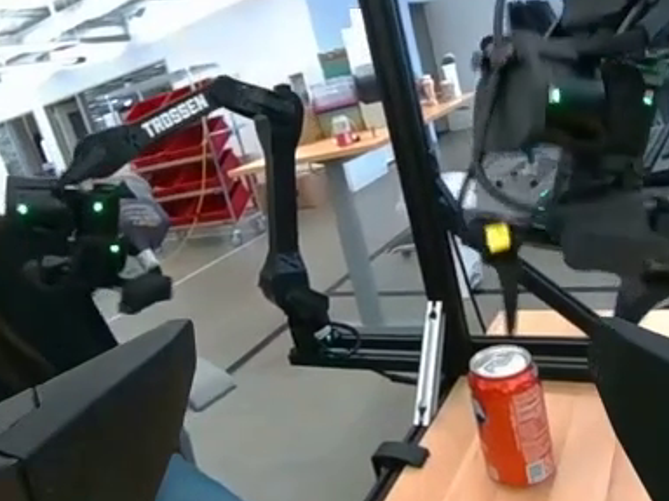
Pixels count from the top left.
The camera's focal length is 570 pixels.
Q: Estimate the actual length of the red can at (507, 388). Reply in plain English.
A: The longest visible dimension of the red can at (507, 388) is 128 mm.
